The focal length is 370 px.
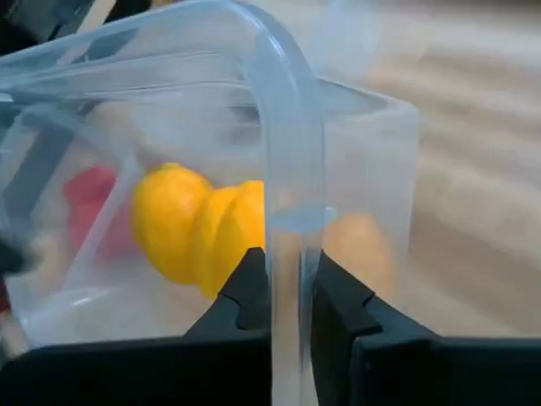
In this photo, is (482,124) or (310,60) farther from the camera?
(310,60)

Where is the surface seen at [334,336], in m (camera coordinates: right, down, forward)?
(0.012, 0.025, 0.067)

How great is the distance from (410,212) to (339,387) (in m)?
0.34

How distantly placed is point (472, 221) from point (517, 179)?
0.06 m

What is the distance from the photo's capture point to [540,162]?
1.129 ft

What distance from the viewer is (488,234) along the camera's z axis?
34.6 cm

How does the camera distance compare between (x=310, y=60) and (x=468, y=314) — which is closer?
(x=468, y=314)

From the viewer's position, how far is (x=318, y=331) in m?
0.08

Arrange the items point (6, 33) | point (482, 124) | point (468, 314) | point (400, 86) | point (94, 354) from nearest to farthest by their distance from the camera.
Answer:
point (94, 354)
point (468, 314)
point (482, 124)
point (400, 86)
point (6, 33)

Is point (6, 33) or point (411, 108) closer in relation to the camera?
point (411, 108)

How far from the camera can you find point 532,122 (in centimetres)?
35.6

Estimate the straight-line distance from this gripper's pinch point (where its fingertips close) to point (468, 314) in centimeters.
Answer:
29.5

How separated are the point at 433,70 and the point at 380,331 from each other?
424mm

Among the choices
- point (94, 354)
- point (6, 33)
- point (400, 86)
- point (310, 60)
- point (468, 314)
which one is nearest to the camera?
point (94, 354)

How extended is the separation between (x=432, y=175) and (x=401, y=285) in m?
0.12

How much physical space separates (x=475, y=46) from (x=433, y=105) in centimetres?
7.8

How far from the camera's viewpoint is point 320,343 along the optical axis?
0.08 meters

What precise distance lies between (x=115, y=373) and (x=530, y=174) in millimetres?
406

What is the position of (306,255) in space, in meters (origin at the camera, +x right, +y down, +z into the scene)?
(0.009, 0.013, 0.092)

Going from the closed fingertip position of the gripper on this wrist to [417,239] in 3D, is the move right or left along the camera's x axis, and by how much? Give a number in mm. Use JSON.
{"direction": "right", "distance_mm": 140}

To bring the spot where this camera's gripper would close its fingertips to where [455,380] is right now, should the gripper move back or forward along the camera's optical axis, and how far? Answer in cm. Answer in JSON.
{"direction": "back", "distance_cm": 7.3}

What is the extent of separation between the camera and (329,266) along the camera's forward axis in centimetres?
9.0

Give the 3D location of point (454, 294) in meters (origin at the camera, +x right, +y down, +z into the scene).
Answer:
(0.172, 0.086, 0.343)

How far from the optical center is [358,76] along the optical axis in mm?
452

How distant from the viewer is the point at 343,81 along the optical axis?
0.46 meters

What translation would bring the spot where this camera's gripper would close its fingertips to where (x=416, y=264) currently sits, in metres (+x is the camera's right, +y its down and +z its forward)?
(0.137, 0.042, 0.255)

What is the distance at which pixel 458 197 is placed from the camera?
366mm
